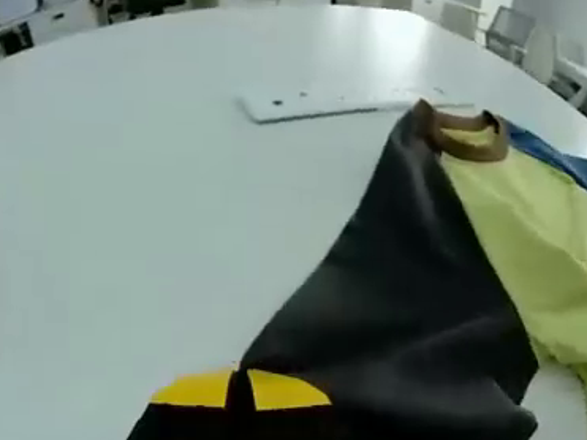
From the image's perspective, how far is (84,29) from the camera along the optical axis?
1.453 metres

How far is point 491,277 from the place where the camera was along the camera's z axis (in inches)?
6.44

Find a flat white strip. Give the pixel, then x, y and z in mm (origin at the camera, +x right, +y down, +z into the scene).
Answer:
[333,105], at (41, -110, 310)

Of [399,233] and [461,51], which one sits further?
[461,51]

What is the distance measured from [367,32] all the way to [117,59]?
461 mm

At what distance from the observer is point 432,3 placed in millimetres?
2334

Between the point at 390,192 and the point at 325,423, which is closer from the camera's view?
the point at 325,423

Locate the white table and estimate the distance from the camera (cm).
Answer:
[32, 250], 15.9 cm

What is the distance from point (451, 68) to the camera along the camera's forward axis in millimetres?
480

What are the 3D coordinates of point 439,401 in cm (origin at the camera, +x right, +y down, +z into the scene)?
(6.0, 6.8, 10.8)

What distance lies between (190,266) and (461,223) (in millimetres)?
165

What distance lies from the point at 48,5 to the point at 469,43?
2154 mm

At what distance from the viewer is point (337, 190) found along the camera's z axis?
222mm

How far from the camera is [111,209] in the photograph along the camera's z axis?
0.191 metres

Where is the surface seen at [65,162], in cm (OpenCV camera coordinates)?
(-18.2, -4.9, 22.3)

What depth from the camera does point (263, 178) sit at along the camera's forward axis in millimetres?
224

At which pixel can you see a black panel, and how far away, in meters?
(394,296), 0.149 meters

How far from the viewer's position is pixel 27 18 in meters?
1.199

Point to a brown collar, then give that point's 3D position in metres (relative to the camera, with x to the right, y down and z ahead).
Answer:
(464, 136), at (0.164, -0.077, 0.282)

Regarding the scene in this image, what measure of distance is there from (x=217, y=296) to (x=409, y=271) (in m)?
0.096

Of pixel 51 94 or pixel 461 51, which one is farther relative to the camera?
pixel 461 51
